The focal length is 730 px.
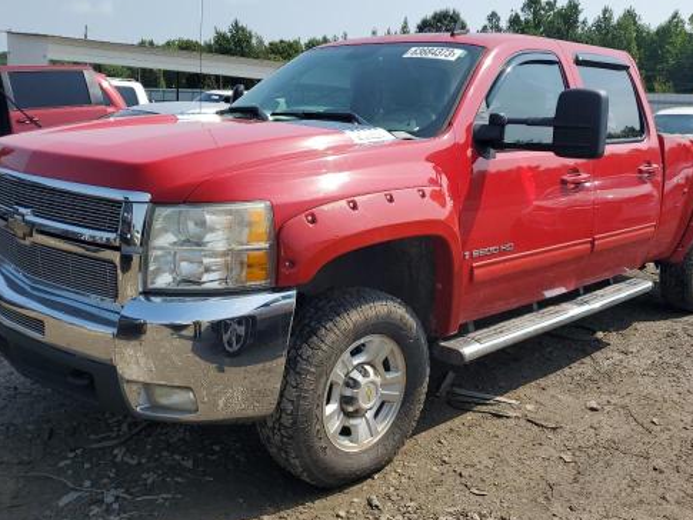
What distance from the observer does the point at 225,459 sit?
3471 millimetres

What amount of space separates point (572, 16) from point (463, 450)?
71769 millimetres

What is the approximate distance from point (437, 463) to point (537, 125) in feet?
5.56

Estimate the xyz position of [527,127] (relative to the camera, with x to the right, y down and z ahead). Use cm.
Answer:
(98, -71, 392)

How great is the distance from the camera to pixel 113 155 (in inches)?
111

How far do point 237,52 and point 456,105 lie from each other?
776 inches

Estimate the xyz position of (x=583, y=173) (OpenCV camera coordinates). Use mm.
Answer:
(1389, -506, 4229)

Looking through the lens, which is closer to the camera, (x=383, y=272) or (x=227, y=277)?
(x=227, y=277)

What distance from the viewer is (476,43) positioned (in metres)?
3.92

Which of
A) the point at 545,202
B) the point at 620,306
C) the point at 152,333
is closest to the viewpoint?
the point at 152,333

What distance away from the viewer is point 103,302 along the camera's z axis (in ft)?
9.11

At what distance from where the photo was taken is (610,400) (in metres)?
4.31

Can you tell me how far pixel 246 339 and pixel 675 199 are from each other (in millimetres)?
3887

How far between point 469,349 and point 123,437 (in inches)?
68.0

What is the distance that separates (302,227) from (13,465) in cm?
178

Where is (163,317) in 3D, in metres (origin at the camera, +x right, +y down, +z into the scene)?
(-0.64, 0.20, 2.61)

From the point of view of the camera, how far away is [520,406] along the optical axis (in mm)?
4171

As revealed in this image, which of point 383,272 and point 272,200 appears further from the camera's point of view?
point 383,272

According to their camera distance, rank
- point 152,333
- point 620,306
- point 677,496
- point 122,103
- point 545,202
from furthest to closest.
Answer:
point 122,103, point 620,306, point 545,202, point 677,496, point 152,333

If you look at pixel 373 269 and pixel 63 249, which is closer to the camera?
pixel 63 249

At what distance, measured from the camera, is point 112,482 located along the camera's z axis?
324 centimetres

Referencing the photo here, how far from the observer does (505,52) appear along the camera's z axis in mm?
3932

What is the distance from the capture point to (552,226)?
13.3 feet
